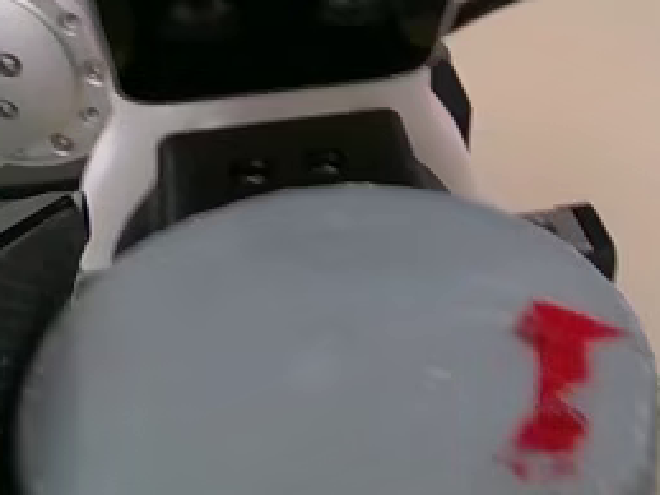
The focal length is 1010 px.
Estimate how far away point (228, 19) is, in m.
0.11
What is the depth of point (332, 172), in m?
0.12
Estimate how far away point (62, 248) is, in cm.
9.2
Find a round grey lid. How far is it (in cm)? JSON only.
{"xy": [337, 435], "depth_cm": 6.6}
